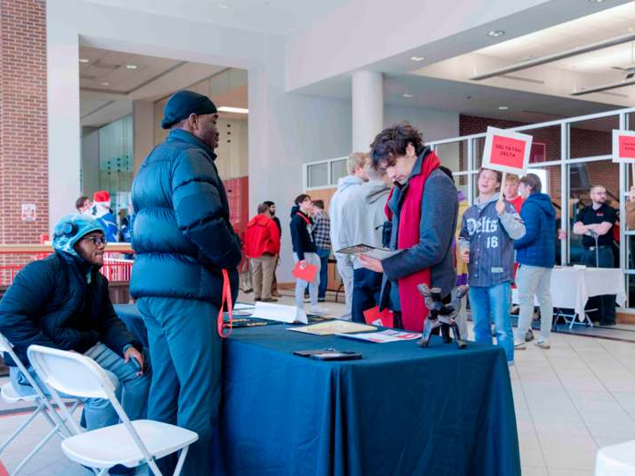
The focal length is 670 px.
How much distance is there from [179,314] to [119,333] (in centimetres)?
92

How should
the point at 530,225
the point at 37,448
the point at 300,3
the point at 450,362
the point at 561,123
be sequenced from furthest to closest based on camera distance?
the point at 300,3, the point at 561,123, the point at 530,225, the point at 37,448, the point at 450,362

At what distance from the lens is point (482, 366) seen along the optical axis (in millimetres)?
2129

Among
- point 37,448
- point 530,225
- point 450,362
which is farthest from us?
point 530,225

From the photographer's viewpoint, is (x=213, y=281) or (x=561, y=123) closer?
(x=213, y=281)

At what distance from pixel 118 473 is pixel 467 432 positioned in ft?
5.29

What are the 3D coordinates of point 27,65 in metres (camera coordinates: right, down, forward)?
(-4.67, -2.78, 10.82)

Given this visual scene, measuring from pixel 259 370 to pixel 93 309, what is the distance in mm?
1195

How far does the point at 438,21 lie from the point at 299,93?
4.21m

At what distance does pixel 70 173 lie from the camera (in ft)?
36.3

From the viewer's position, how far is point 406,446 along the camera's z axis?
1.95 m

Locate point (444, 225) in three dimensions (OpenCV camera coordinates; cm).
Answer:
(50, -5, 263)

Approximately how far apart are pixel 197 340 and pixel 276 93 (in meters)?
11.3

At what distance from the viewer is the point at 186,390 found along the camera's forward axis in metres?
2.24

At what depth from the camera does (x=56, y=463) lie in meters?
3.16

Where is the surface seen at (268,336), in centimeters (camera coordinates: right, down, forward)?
(-18, 36, 243)

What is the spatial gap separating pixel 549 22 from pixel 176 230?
8.09m

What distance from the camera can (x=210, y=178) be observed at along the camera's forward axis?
225cm

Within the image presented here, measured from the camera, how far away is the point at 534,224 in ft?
18.7

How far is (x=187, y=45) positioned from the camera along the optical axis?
12058mm

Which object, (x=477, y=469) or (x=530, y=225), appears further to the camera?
(x=530, y=225)

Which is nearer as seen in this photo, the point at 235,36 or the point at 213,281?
the point at 213,281

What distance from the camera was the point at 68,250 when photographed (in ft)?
9.65
